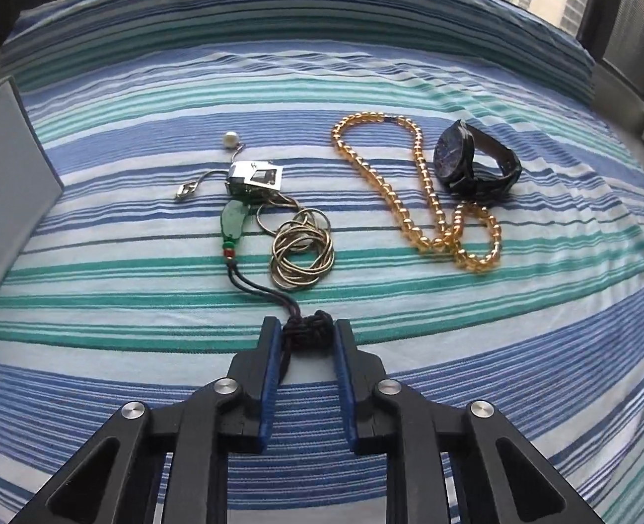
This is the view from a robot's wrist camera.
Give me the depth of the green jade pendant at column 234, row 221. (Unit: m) 0.156
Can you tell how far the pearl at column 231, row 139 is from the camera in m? 0.189
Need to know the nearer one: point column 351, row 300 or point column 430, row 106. point column 351, row 300
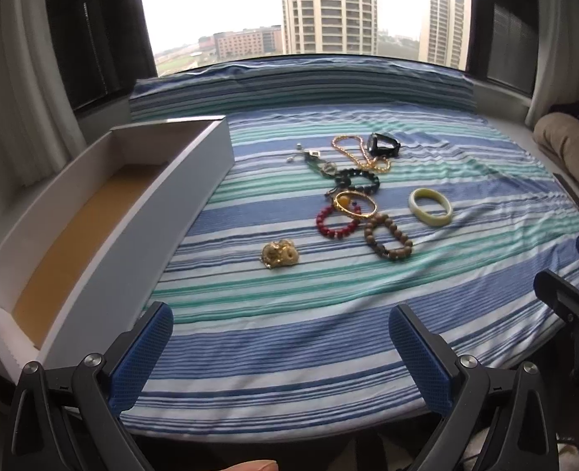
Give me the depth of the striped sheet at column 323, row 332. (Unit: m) 0.254
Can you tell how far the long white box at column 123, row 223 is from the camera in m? 0.236
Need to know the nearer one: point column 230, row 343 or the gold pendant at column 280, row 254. point column 230, row 343
